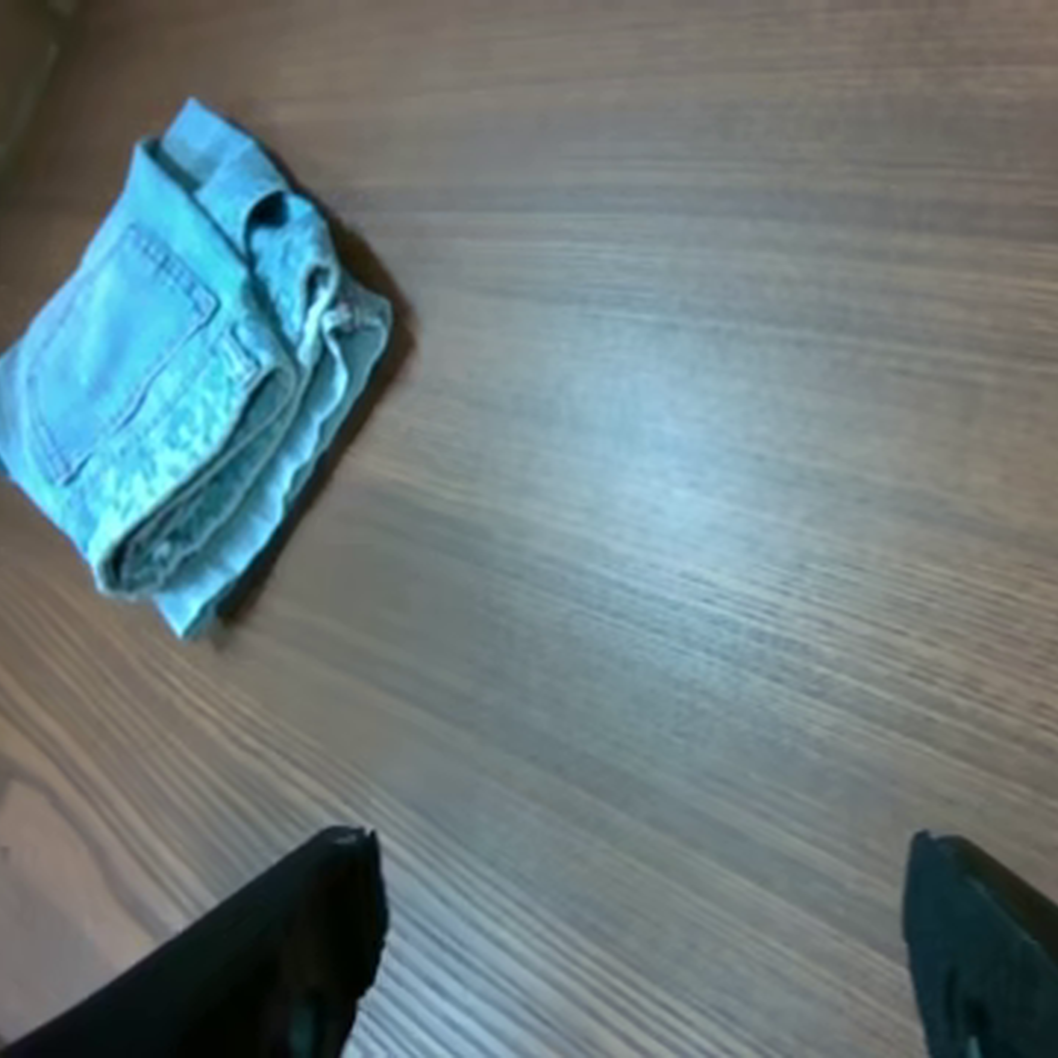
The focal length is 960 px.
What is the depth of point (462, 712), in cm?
38.9
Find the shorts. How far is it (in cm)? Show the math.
Pixel: (183, 371)
Endpoints: (71, 542), (305, 196)
Apparent span = √((305 - 71)² + (542 - 196)²) = 418 px
Real span ≈ 21.2 cm
Distance = focal length · real span / apparent span = 960 · 21.2 / 418 = 48.7 cm
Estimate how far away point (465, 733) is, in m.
0.39
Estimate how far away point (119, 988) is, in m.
0.06
